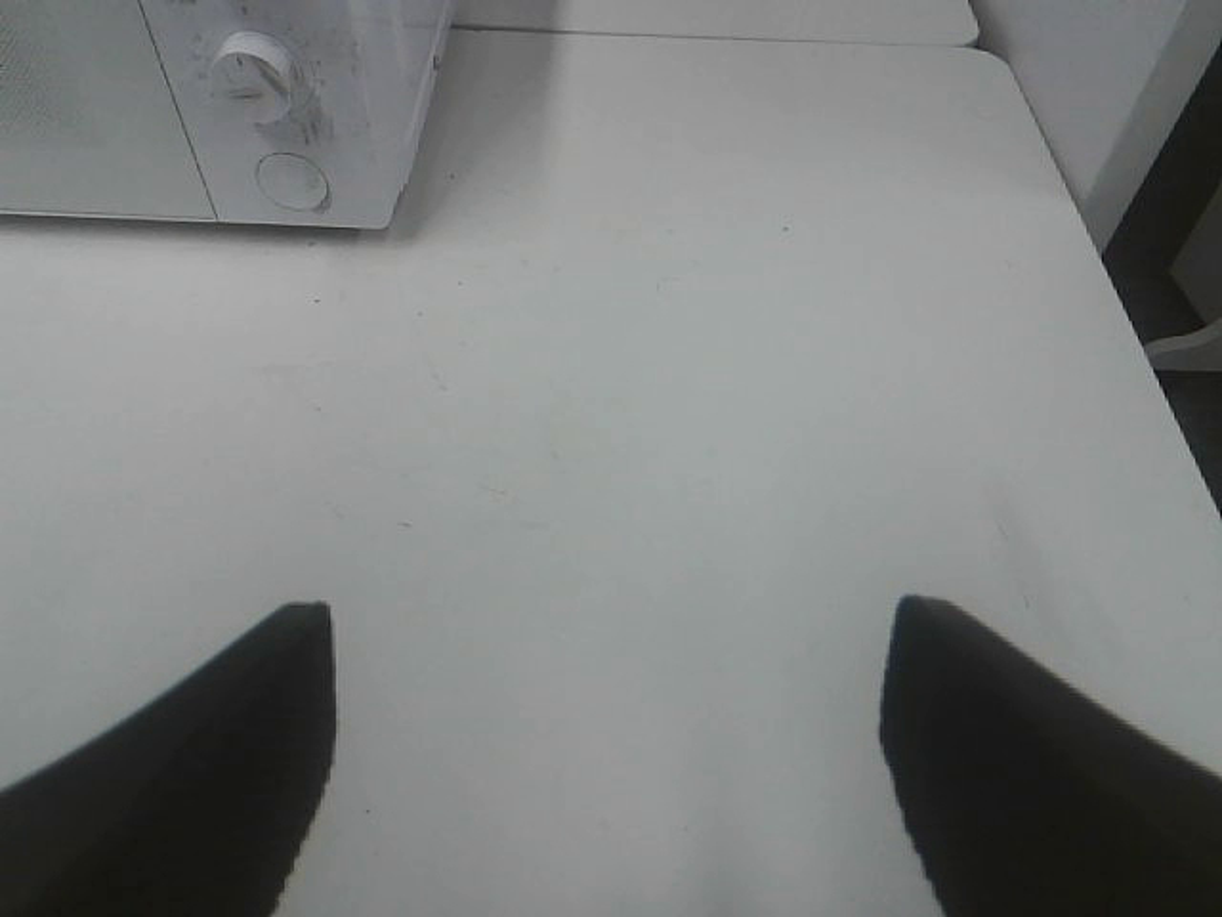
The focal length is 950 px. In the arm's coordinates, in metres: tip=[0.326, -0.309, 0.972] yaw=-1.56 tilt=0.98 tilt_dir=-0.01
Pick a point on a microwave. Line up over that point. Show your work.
Microwave: pixel (191, 113)
Spot straight below the gripper: below the image
Offset right in the image ~ -0.191 m
Offset up in the image ~ 0.350 m
Image right, in the arm's axes = (cos(yaw), sin(yaw)) = (cos(-1.56), sin(-1.56)) = (0.011, -1.000)
Image up, in the arm's axes = (-sin(yaw), cos(yaw)) = (1.000, 0.011)
Move = offset right * image right + offset up * image up = -0.191 * (0.011, -1.000) + 0.350 * (1.000, 0.011) = (0.348, 0.195) m
New position = tip + move = (0.326, -0.309) + (0.348, 0.195) = (0.674, -0.114) m
Length of the move = sqrt(0.348**2 + 0.195**2) = 0.399 m
Lined up before the move (within 0.02 m)? 0.399 >= 0.02, so no
